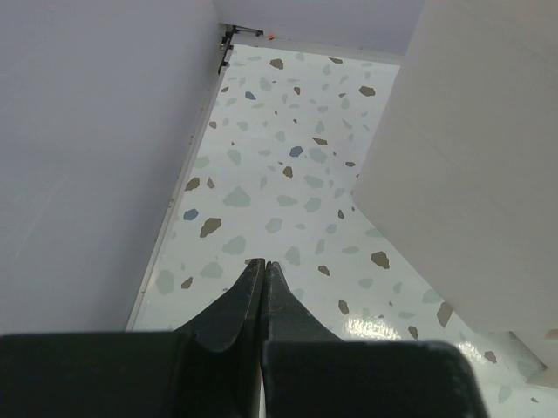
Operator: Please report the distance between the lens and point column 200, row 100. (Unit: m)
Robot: 0.435
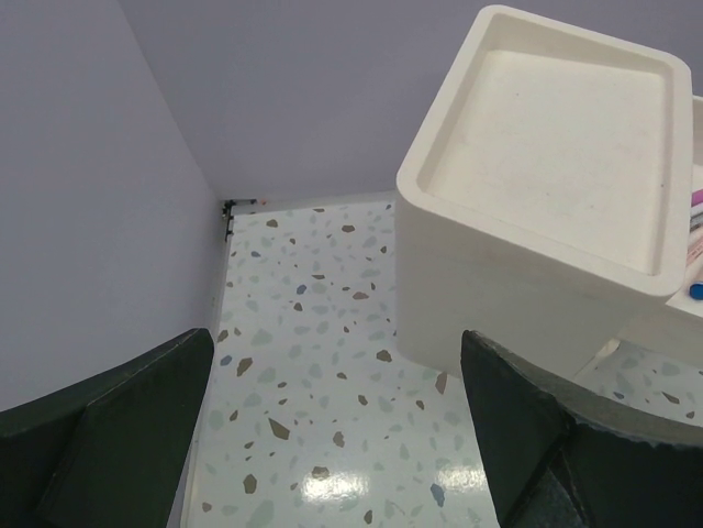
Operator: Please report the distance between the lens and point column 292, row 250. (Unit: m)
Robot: 0.617
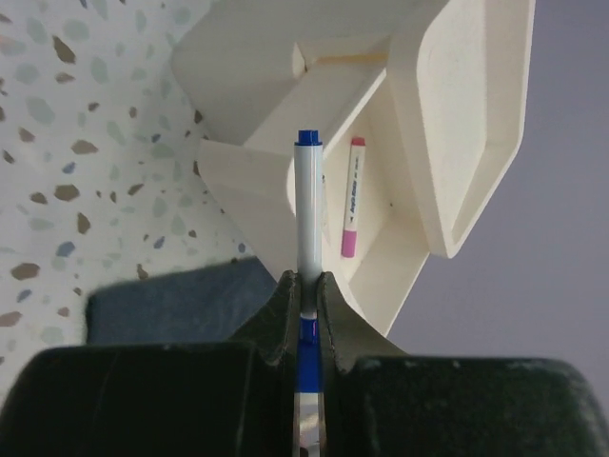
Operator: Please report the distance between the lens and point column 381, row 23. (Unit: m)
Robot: 0.247
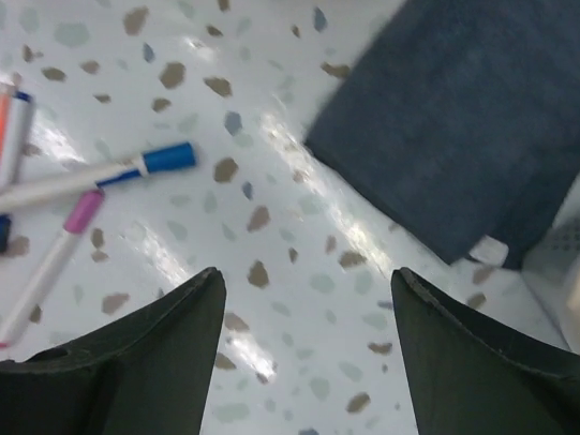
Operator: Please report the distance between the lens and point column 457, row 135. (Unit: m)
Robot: 0.293
